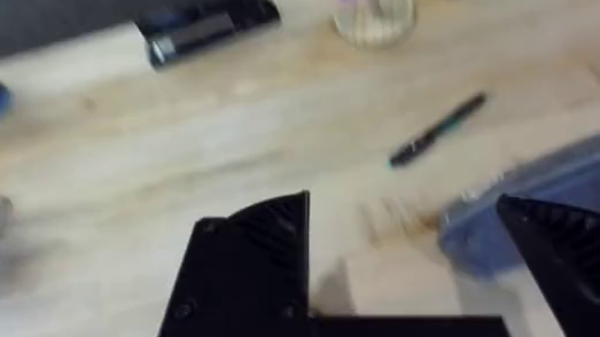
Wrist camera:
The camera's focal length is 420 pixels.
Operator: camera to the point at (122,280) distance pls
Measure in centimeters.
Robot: 44.2 cm
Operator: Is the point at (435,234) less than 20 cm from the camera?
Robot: No
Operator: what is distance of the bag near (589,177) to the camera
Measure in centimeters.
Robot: 31.1 cm
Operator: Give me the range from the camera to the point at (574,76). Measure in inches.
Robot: 17.6 in
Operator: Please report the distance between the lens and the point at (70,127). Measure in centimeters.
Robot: 55.1 cm
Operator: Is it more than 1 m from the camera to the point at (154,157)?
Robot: No
